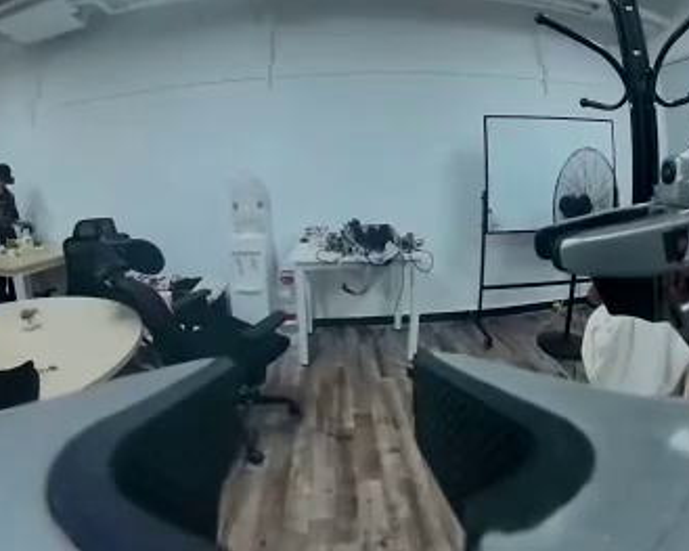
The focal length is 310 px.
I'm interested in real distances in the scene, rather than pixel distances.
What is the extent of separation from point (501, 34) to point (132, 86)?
3.326 meters

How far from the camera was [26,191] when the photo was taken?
7.294 ft

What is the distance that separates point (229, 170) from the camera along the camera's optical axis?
232.1 centimetres

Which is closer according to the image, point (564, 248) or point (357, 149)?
point (564, 248)

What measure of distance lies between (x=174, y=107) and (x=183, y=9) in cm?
93.6

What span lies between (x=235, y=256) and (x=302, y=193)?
2.353 feet

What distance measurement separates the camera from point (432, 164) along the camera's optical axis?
2.387 metres

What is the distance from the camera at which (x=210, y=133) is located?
2.227 m

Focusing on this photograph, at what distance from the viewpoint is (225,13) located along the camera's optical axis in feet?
6.370

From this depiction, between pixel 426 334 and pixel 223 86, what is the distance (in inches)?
102.80

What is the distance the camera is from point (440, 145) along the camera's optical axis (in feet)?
7.704

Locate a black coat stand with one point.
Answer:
[623,61]

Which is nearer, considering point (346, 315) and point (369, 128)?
point (369, 128)

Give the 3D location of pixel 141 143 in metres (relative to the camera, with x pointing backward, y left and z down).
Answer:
(-2.205, 1.742, -1.065)

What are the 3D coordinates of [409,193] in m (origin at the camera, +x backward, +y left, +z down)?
(-2.446, -0.528, -0.641)

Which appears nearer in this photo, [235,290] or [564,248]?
[564,248]

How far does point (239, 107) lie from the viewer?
2188mm

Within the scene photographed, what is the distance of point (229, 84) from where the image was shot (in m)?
2.129
